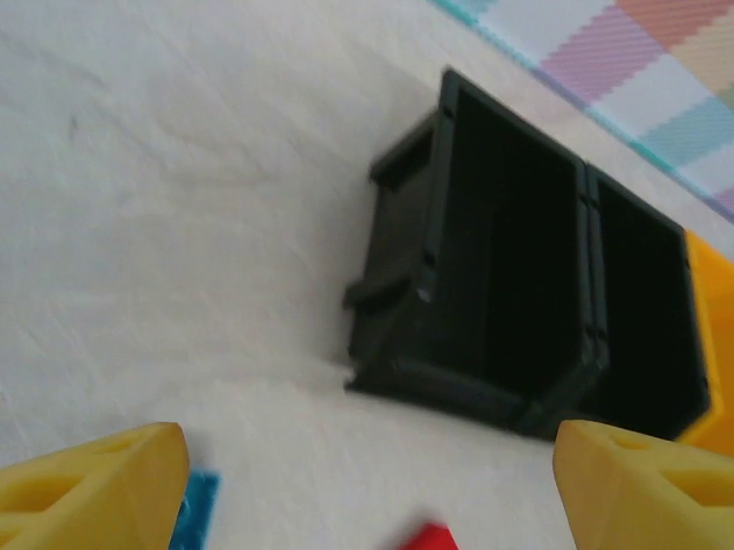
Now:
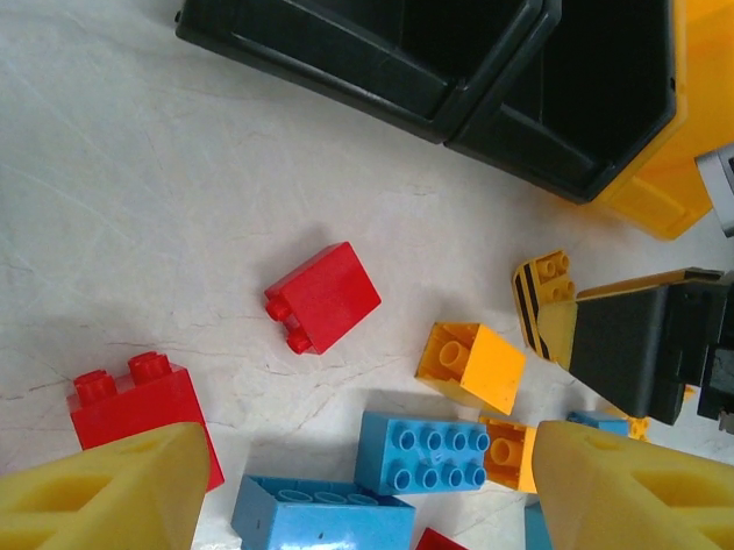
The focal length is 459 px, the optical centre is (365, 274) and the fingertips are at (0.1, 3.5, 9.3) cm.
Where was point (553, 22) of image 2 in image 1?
[603, 370]
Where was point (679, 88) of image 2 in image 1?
[713, 386]
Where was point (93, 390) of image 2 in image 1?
out of view
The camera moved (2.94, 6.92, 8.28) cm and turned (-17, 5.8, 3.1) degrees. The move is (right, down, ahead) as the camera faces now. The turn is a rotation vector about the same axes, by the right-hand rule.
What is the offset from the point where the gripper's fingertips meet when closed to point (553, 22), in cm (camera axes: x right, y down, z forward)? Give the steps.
Match in image 1: (603, 370)
Lens distortion: small
Without the rotation = (603, 370) rotated by (17, -5.8, -3.1) degrees = (545, 220)
Parallax in y = 220 − 22 = 198 px
Pixels from centre = 220 − 274 = -54 px
Depth = (focal length × move down − pixels from centre × move ahead) ÷ parallax = (459 × 6.92 − (-54) × 8.28) ÷ 198 = (3176.28 − (-447.12)) ÷ 198 = 3623.4 ÷ 198 = 18.3 cm
Right of the camera ≈ 7.6 cm
Down from the camera ≈ -10.2 cm
From the fingertips = (right, down, depth) − fingertips = (7.6, -10.2, 18.3) − (0.1, 3.5, 9.3) = (7.5, -13.7, 9.0) cm
If I closed now, would that point be between the fingertips? no
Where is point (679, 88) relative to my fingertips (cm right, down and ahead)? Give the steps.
Match in image 1: (713, 386)
Lens distortion: small
Without the rotation = (713, 386) rotated by (17, -5.8, -3.1) degrees = (640, 229)
Parallax in y = 229 − 88 = 141 px
Pixels from centre = 229 − 274 = -45 px
Depth = (focal length × move down − pixels from centre × move ahead) ÷ parallax = (459 × 6.92 − (-45) × 8.28) ÷ 141 = (3176.28 − (-372.6)) ÷ 141 = 3548.88 ÷ 141 = 25.2 cm
Right of the camera ≈ 17.5 cm
Down from the camera ≈ -10.4 cm
From the fingertips = (right, down, depth) − fingertips = (17.5, -10.4, 25.2) − (0.1, 3.5, 9.3) = (17.4, -13.9, 15.9) cm
If I closed now, would that point be between the fingertips? no
